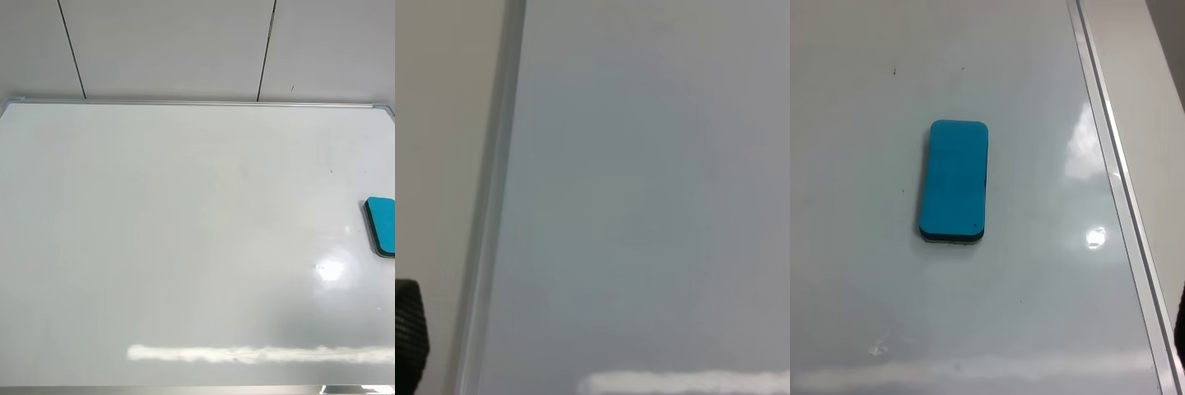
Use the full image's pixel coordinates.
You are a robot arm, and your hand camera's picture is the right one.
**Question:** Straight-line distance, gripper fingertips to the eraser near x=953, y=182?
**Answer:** Looks like 11.0 inches.

